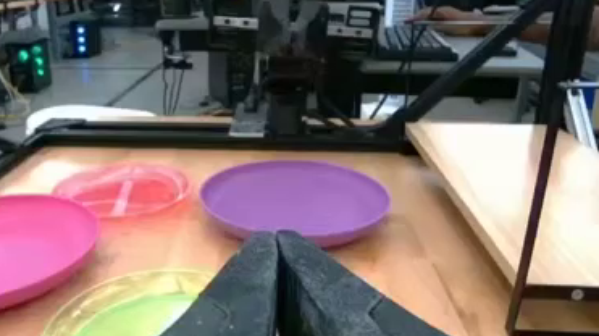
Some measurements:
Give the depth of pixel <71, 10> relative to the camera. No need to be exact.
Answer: 5.04 m
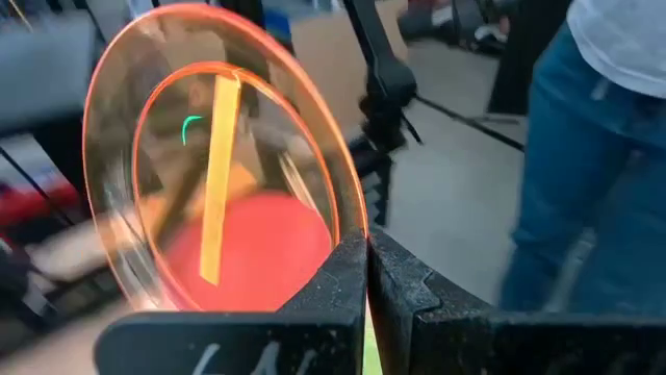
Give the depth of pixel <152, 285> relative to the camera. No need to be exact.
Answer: 0.18 m
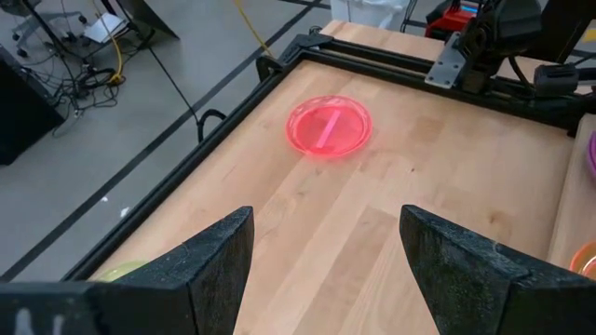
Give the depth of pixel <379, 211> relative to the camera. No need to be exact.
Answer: 0.45 m
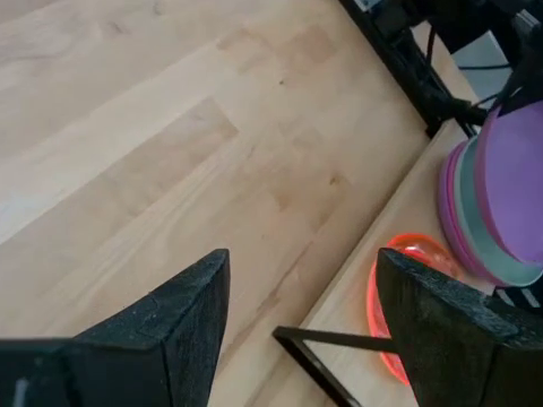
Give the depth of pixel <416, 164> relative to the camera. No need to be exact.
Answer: 0.47 m
